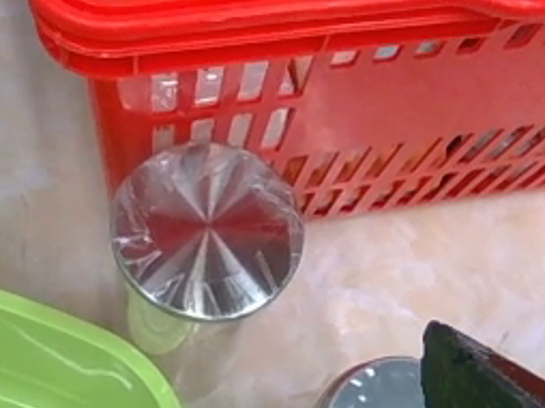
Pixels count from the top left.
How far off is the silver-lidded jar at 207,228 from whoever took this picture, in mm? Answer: Its depth is about 295 mm.
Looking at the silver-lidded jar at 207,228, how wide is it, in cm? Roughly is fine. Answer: Somewhere near 7 cm.
